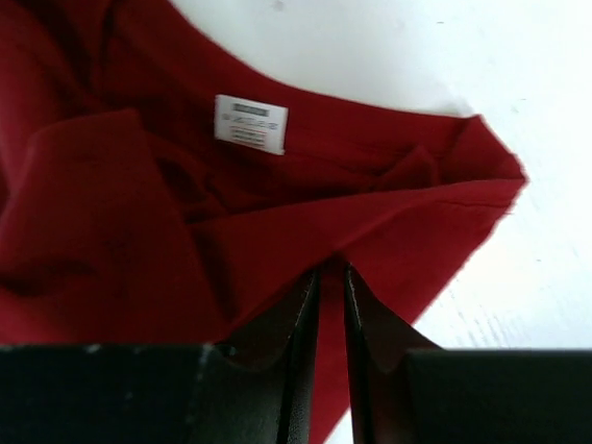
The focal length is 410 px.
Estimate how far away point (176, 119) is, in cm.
16.1
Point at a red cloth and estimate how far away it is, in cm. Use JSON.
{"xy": [147, 229], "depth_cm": 14.4}
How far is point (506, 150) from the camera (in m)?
0.169
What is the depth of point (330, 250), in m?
0.150
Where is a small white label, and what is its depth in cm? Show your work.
Position in the image: (246, 122)
Edges: (216, 117), (284, 131)
Size in the image = √((284 − 216)² + (131 − 117)²) = 69 px
Actual size ≈ 2.8 cm
Depth = focal length × actual size / size in the image = 410 × 2.8 / 69 = 16.6 cm
